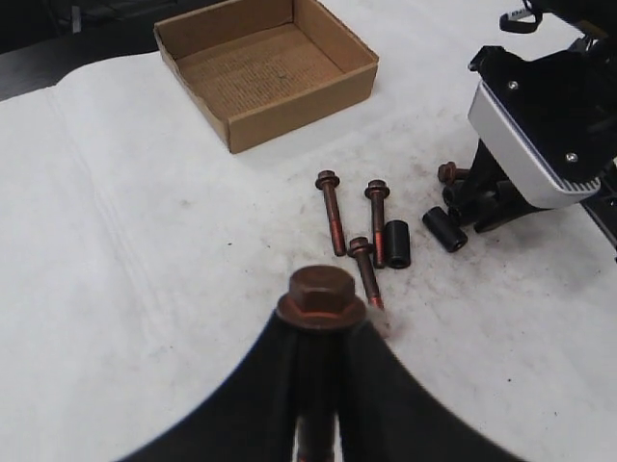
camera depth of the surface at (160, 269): 34.2 cm.
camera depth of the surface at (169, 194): 38.2 cm.
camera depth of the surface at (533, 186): 22.5 cm.
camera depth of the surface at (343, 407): 10.2 cm.
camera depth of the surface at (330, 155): 41.5 cm.
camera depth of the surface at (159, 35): 45.1 cm.
